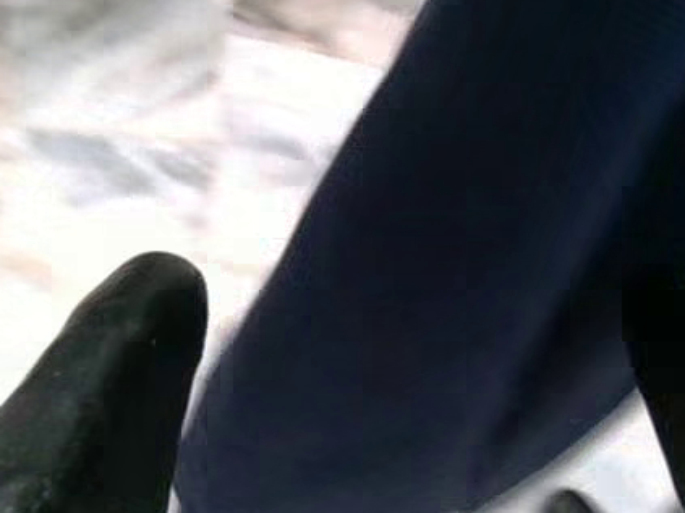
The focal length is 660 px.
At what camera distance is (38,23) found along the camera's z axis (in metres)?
1.02

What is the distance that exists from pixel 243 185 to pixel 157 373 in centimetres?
84.9

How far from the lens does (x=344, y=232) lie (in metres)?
0.09

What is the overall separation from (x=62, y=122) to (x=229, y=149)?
23.6cm

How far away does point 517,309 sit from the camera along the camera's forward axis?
9.2 cm

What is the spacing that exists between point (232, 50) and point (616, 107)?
39.76 inches

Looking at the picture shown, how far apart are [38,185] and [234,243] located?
276 mm

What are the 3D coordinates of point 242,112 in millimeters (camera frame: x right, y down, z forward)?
(-145, -208, 964)

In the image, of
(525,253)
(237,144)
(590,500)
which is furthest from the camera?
(237,144)

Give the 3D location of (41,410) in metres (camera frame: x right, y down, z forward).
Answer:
(-0.028, 0.014, 0.062)

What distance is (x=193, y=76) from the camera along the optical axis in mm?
987

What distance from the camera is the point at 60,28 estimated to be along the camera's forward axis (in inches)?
40.01

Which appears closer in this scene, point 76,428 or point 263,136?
point 76,428

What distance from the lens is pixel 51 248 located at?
85.5 cm

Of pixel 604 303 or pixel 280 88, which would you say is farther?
pixel 280 88

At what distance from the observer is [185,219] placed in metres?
0.88

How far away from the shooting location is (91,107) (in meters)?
0.95

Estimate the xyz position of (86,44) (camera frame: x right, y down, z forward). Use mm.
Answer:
(-383, -318, 1004)

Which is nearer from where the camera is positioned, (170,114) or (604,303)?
(604,303)

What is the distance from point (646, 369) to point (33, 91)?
3.366 ft

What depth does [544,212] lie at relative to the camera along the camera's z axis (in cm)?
8.1

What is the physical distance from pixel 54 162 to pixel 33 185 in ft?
0.14

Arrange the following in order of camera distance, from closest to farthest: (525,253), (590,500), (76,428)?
(76,428), (525,253), (590,500)
